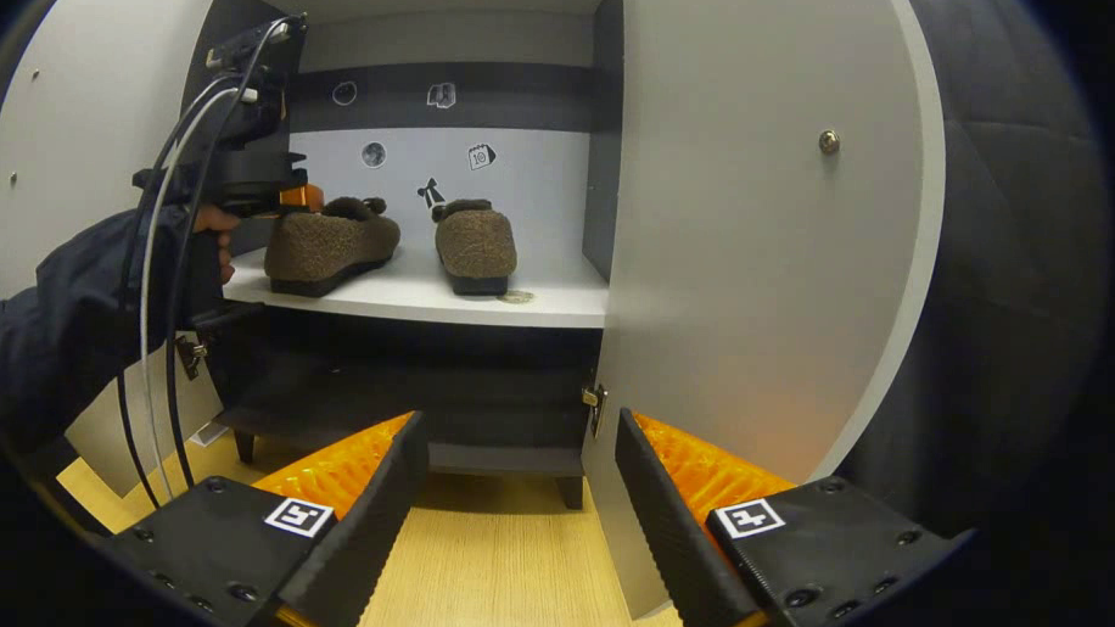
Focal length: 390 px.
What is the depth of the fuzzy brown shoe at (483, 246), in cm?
38.0
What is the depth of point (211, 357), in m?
0.34
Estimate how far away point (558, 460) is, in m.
0.35
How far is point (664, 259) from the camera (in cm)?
21.8
